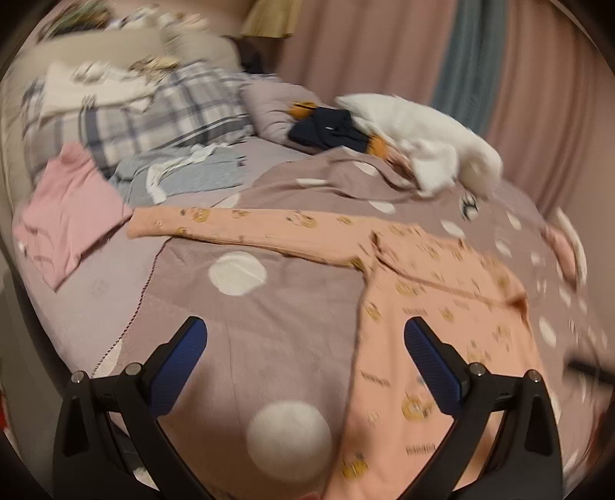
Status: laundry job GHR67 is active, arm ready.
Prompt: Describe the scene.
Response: A messy bed with a polka-dot cover has clothes and bedding scattered over it, including a long-sleeved garment spread out in front. Plaid fabric and more clothes are piled towards the back left, and curtains hang behind the bed. Two dark gripper jaws with blue pads are visible at the bottom.

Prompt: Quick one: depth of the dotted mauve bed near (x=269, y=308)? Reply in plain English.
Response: About 222mm.

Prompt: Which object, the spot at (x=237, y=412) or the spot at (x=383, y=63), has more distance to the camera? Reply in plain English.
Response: the spot at (x=383, y=63)

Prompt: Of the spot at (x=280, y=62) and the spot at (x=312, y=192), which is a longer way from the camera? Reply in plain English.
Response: It's the spot at (x=280, y=62).

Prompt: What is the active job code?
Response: The active job code is GHR67.

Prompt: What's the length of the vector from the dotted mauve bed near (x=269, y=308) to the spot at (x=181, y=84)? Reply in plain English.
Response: About 590mm, straight-line.

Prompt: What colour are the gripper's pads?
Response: The gripper's pads are dark blue.

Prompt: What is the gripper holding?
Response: Nothing that can be seen.

